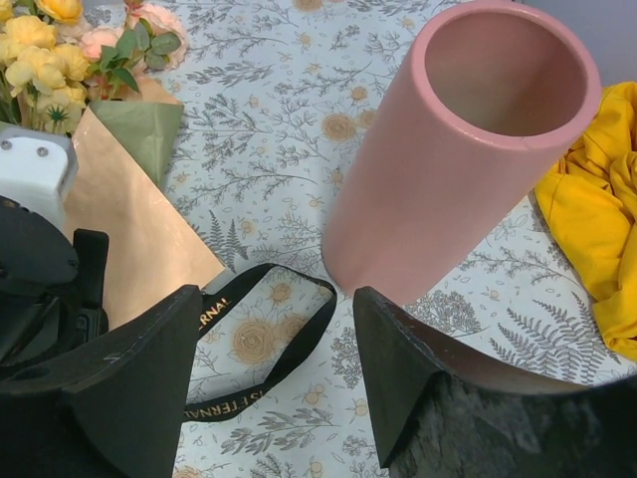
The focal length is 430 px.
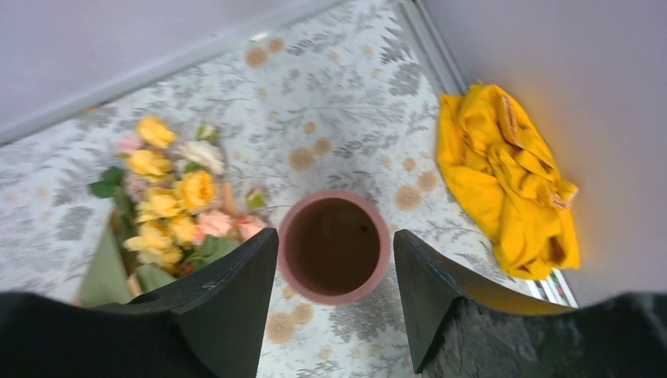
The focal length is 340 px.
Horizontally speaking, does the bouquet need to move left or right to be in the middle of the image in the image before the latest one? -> right
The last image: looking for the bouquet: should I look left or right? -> left
